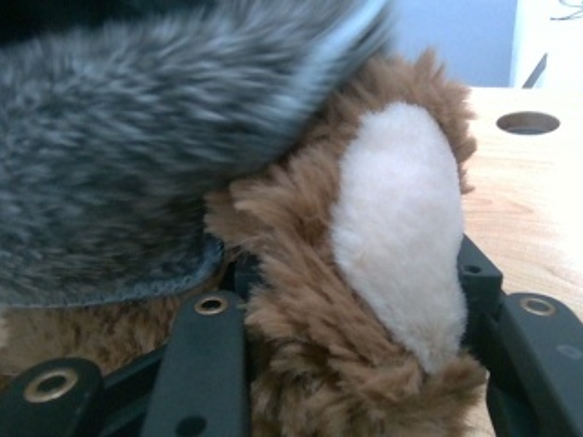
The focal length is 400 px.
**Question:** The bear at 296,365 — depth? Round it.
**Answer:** 7 cm

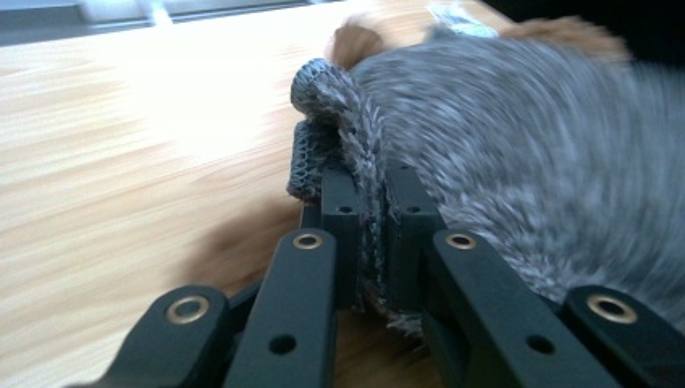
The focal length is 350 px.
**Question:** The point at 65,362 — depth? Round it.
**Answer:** 17 cm

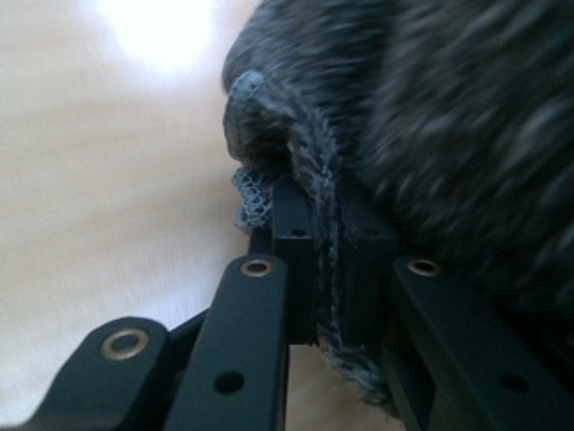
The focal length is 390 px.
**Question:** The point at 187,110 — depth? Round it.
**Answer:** 19 cm

